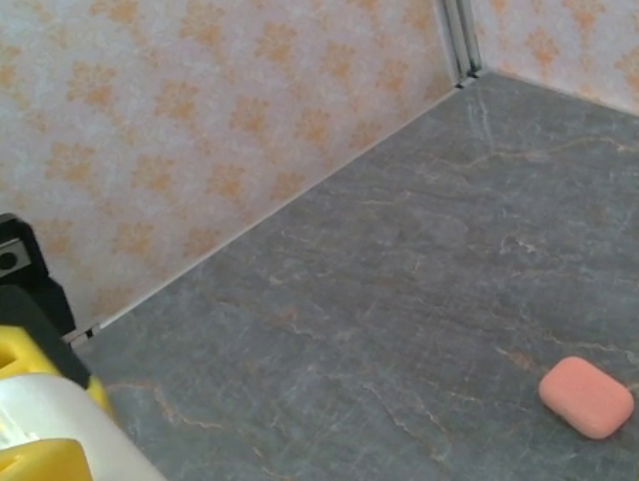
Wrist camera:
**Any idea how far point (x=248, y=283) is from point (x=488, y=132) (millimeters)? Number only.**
341

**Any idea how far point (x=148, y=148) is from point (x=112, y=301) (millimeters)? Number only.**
216

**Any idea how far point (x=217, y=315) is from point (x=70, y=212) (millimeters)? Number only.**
233

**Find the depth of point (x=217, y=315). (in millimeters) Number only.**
614

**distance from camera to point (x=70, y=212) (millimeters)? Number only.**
689

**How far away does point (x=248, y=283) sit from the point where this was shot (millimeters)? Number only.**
634

